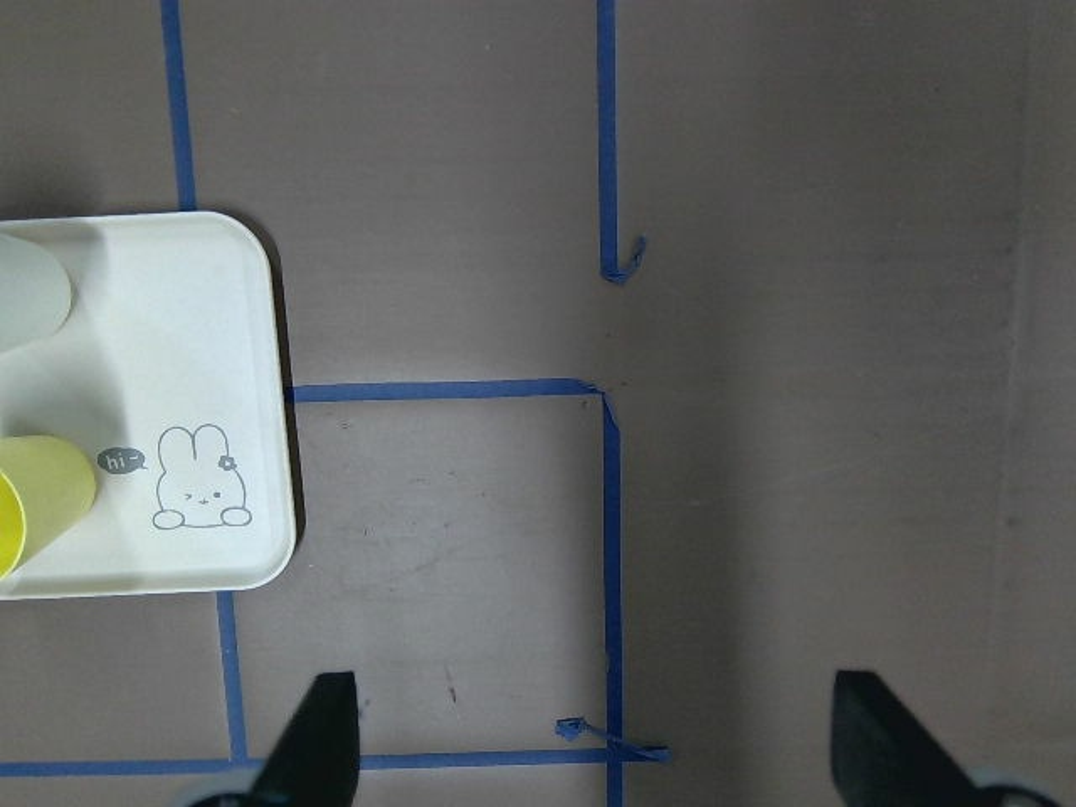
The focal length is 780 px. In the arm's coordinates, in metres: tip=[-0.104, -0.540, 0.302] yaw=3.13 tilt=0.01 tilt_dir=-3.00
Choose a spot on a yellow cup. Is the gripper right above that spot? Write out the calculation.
Yellow cup: pixel (46, 478)
Where the gripper would land: (560, 445)
Gap right in the picture ~ -0.277 m
Gap up in the picture ~ -0.004 m
Picture right, in the arm's axes = (cos(yaw), sin(yaw)) = (cos(3.13), sin(3.13)) = (-1.000, 0.012)
Picture up, in the arm's axes = (-sin(yaw), cos(yaw)) = (-0.012, -1.000)
Move = gap right * picture right + gap up * picture up = -0.277 * (-1.000, 0.012) + (-0.004) * (-0.012, -1.000) = (0.277, 0.001) m
Target = tip + move = (-0.104, -0.540) + (0.277, 0.001) = (0.173, -0.539) m
Length of the move = sqrt(0.277**2 + 0.001**2) = 0.277 m
Lined up (within 0.02 m)? 0.277 >= 0.02, so no
